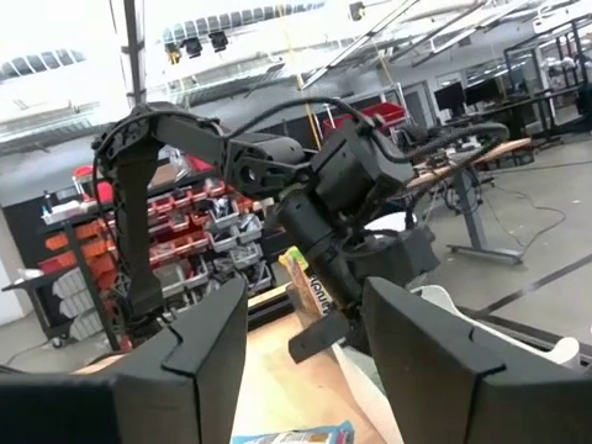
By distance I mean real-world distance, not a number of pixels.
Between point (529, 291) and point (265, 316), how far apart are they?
2099 millimetres

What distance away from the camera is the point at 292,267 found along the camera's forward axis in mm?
600

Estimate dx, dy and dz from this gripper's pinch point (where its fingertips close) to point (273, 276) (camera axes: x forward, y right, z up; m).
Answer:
(2.342, -0.147, -0.319)

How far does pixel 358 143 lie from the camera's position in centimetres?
33.8

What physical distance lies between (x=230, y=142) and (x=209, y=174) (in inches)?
76.50

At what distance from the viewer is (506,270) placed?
266.3 cm

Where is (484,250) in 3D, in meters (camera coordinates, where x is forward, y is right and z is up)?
(2.968, 1.346, -0.210)

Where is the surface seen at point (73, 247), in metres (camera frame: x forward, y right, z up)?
(2.410, -1.408, -0.160)

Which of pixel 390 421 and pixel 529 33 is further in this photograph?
pixel 529 33

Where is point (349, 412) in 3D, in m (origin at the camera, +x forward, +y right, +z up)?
(0.412, 0.054, -0.196)

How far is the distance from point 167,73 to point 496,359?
4.75 meters

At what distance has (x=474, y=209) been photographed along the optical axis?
2980mm

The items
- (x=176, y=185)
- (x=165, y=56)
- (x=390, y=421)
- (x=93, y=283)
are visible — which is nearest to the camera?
(x=390, y=421)

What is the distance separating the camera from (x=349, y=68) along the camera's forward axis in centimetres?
519.6

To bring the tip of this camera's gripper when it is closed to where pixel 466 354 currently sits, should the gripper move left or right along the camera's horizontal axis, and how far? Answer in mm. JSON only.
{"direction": "right", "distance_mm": 25}

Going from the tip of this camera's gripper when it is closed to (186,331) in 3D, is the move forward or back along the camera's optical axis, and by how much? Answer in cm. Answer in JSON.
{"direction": "back", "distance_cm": 3.9}

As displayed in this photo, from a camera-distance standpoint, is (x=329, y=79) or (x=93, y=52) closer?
(x=93, y=52)

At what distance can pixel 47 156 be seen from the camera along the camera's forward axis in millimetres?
4493

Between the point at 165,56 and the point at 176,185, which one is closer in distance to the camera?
the point at 176,185

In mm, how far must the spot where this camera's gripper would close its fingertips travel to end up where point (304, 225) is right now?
271

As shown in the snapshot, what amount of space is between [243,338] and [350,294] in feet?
0.91

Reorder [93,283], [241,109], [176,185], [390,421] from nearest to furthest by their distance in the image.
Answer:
[390,421], [176,185], [93,283], [241,109]

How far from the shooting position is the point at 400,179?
337mm

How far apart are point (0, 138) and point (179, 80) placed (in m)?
2.03

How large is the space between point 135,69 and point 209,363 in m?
3.77

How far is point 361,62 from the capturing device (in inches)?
205.16

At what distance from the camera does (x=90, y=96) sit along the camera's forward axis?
403.5 cm
